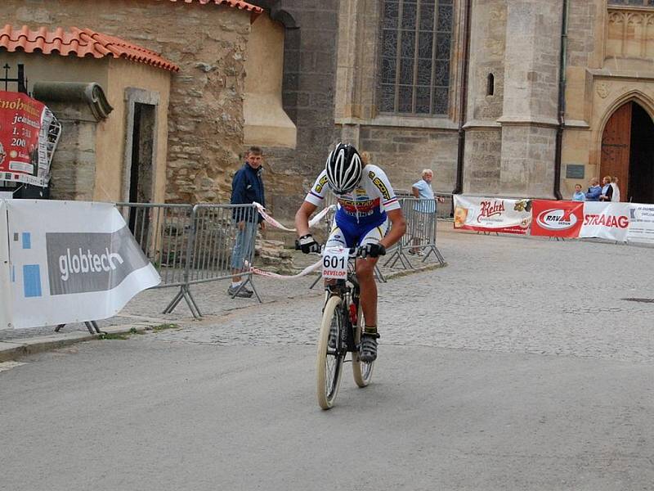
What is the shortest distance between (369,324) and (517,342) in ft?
10.5

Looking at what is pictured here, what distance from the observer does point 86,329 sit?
1116 centimetres

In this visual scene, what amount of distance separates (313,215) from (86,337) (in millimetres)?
11564

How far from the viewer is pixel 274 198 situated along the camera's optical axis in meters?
23.6

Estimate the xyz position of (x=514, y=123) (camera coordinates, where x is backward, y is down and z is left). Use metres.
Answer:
(-36.56, -3.65, -5.64)

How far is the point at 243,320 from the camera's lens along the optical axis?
1242 centimetres

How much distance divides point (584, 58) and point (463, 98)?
13.8ft

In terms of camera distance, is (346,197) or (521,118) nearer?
(346,197)

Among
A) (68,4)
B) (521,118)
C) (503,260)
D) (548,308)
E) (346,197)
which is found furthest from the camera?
(521,118)

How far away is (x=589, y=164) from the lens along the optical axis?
37594 millimetres

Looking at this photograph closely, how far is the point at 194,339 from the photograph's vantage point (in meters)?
10.8

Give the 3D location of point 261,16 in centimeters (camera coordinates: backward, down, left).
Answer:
(-2334, -439, 126)

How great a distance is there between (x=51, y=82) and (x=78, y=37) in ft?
3.72

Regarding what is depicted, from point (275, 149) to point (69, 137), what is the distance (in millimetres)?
8087

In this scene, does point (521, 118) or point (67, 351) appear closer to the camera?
point (67, 351)

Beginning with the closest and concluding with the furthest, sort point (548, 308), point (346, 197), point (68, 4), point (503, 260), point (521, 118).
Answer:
point (346, 197), point (548, 308), point (68, 4), point (503, 260), point (521, 118)

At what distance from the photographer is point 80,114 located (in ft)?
52.3

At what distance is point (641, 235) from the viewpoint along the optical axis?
97.5ft

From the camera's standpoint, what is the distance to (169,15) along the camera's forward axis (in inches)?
731

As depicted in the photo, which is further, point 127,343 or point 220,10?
point 220,10

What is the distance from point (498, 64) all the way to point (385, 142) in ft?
15.6

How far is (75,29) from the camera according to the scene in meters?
17.2

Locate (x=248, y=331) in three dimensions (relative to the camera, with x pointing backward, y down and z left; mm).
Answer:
(-11430, 811, 734)
